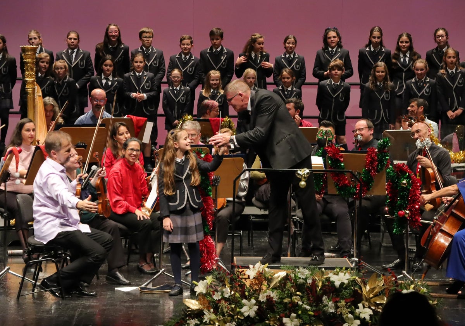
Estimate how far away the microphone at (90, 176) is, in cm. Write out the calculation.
Opposite edges: (96, 165), (82, 188)
Physical size across the view ≈ 24.2 cm
Size in the image = √((96 − 82)² + (188 − 165)²) = 27 px
Focal length ≈ 1240 px
Depth = focal length × physical size ÷ size in the image = 1240 × 24.2 ÷ 27 = 1111.4 cm
